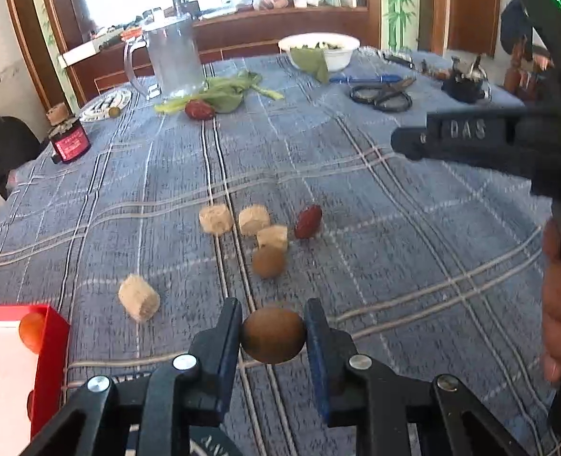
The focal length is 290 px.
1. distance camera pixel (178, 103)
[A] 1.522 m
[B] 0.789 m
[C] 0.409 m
[C] 0.409 m
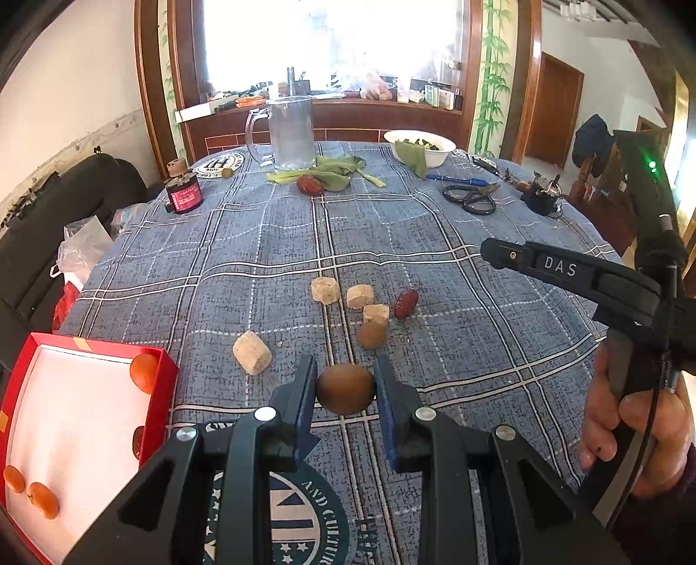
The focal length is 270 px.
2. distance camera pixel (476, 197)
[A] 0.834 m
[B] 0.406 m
[B] 0.406 m
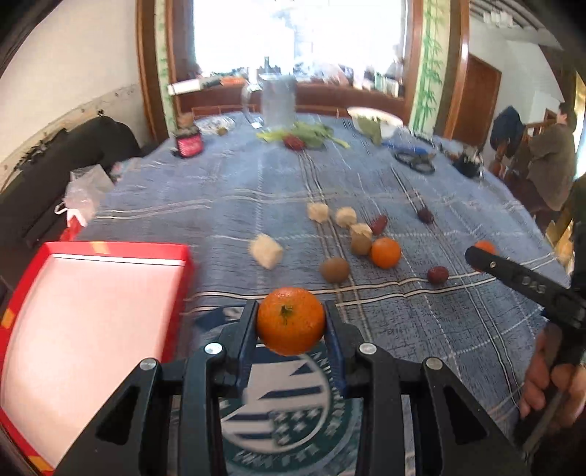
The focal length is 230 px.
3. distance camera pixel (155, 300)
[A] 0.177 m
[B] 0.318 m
[A] 0.177 m
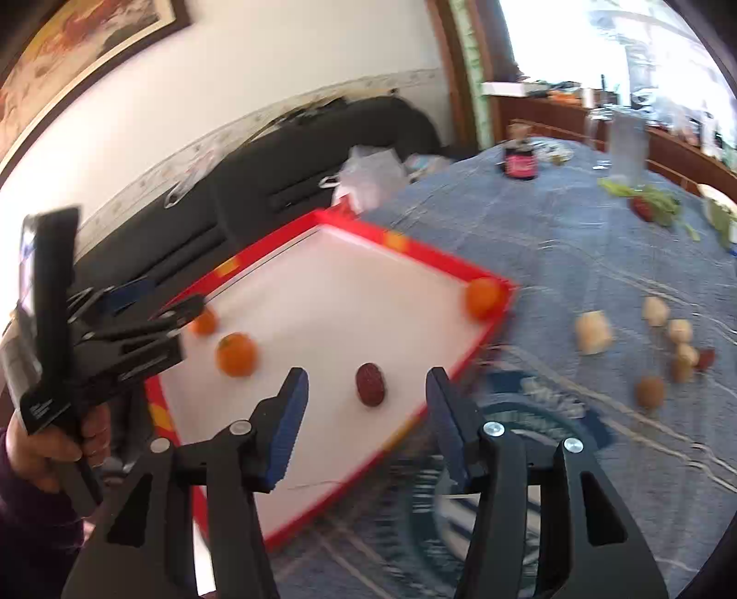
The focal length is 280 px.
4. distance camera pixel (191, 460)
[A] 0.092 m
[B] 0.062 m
[B] 0.062 m
